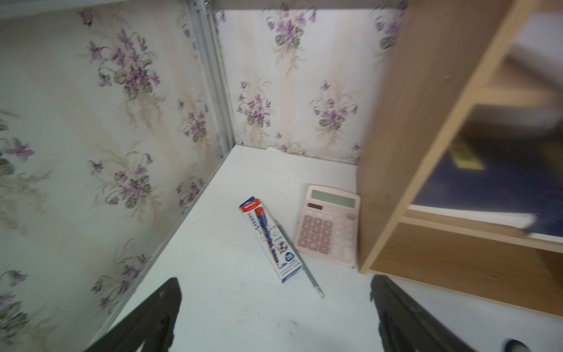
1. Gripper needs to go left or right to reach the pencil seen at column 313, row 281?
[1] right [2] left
[1] right
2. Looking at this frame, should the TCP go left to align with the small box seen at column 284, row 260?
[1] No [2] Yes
[1] No
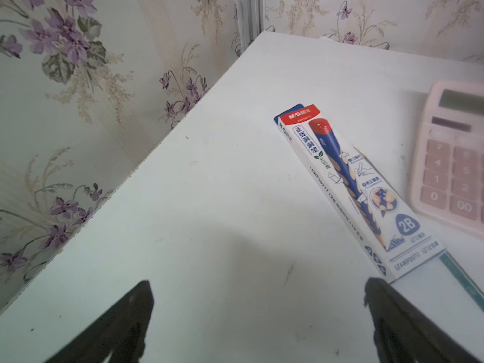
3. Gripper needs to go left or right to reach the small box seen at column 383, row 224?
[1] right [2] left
[1] right
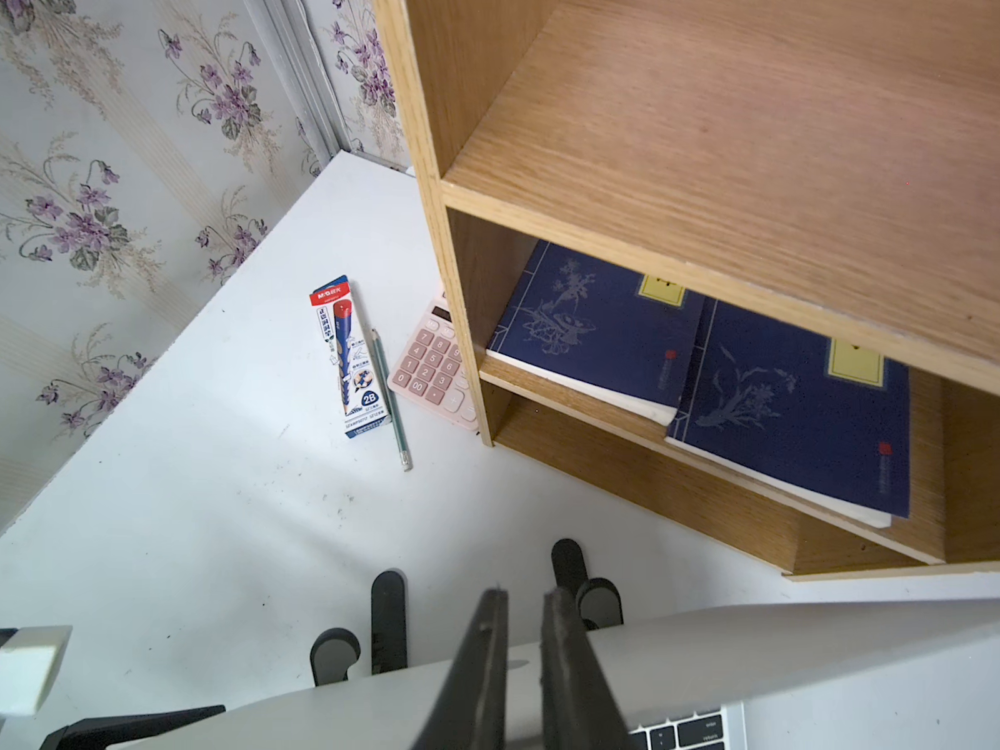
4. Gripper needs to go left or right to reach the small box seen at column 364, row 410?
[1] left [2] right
[1] left
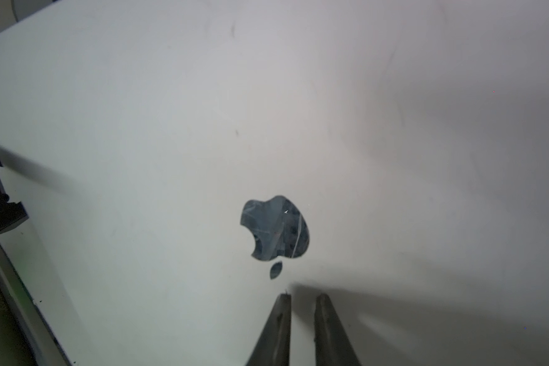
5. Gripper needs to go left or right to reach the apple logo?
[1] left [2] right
[1] left
